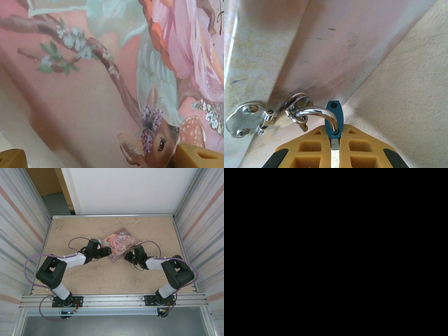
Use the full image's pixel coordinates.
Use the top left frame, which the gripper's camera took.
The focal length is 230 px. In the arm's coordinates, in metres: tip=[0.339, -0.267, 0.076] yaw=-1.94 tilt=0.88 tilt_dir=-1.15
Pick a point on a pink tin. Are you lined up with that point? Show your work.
Pink tin: pixel (103, 50)
Going straight down, the gripper lands at: (97, 157)
Offset right in the picture ≈ -0.018 m (measured parallel to the ground, though from here the point appears right of the landing spot)
Offset up in the picture ≈ 0.038 m
Picture right, in the arm's axes = (cos(yaw), sin(yaw)) = (cos(-1.94), sin(-1.94)) = (-0.361, -0.933)
Picture up, in the arm's axes = (-sin(yaw), cos(yaw)) = (0.933, -0.361)
Move = offset right × picture right + offset up × picture up = -0.018 × (-0.361, -0.933) + 0.038 × (0.933, -0.361) = (0.042, 0.003) m
Goal = tip + move = (0.339, -0.267) + (0.042, 0.003) = (0.381, -0.264) m
Distance to move = √(0.042² + 0.003²) = 0.042 m
Lined up (within 0.02 m)? 0.042 ≥ 0.02, so no
